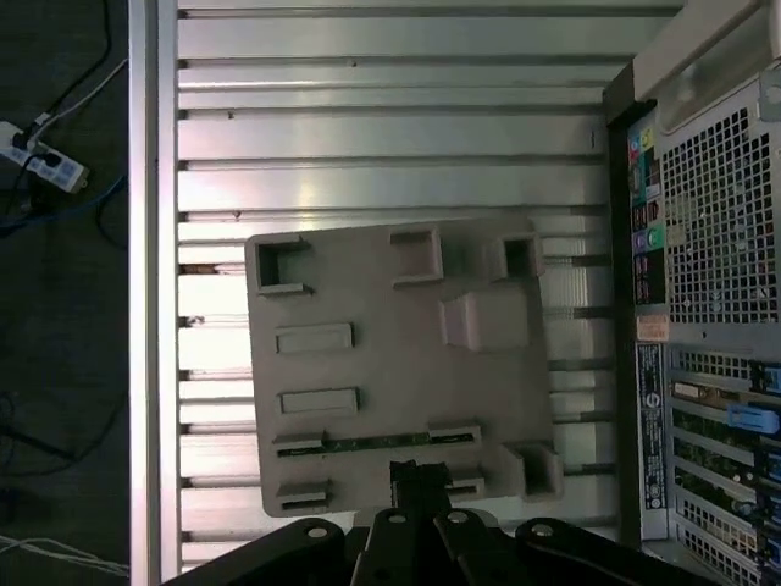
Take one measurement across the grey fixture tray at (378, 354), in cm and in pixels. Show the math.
Real span ~ 21.7 cm
Opposite edges: (253, 378), (546, 354)
Span in the image = sqrt((546 - 253)**2 + (378 - 354)**2) = 294 px
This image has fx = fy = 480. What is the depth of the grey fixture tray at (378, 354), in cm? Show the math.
Depth = focal length * real span / span in the image = 480 * 21.7 / 294 = 35.4 cm
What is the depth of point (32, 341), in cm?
115.9
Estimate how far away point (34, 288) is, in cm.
116.3
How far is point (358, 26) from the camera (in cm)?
37.1
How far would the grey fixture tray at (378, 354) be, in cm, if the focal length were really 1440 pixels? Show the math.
Depth = focal length * real span / span in the image = 1440 * 21.7 / 294 = 106.3 cm
